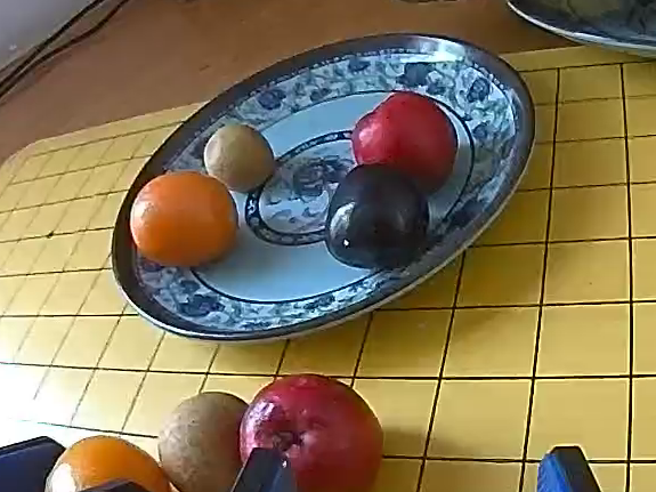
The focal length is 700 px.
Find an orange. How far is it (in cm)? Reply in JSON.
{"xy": [180, 222], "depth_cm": 20.3}
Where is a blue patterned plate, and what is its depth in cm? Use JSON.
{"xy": [276, 283], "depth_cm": 20.8}
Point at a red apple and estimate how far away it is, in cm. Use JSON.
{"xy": [307, 417], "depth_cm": 14.2}
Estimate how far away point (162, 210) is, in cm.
20.4
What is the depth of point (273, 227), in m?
0.226
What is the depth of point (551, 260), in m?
0.190
